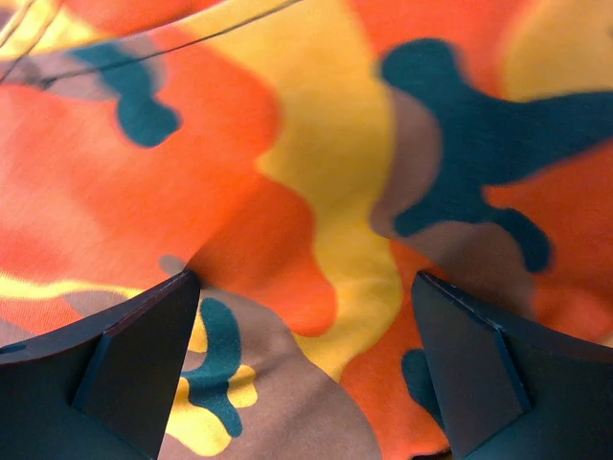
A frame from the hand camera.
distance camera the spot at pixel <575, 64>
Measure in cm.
10.9cm or so.
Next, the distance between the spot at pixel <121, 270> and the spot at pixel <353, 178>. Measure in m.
It comes to 0.098m.
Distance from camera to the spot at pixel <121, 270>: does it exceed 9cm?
Yes.
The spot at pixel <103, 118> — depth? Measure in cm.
Approximately 13.7cm.
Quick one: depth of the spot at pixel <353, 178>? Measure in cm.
It's about 13.2cm away.
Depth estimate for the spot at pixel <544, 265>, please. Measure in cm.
I'd say 12.8cm.
